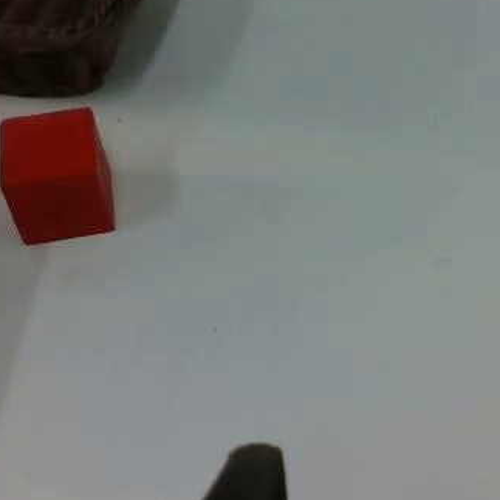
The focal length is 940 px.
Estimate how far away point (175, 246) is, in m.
0.501
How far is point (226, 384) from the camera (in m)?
0.444
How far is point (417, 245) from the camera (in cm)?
49.6
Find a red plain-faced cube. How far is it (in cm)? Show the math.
Pixel: (54, 163)
Endpoints: (46, 113), (64, 238)
Size in the image = sqrt((64 - 46)^2 + (238 - 113)^2) = 126 px
Actual size ≈ 6.6 cm
Depth = focal length * actual size / size in the image = 940 * 6.6 / 126 = 49.2 cm
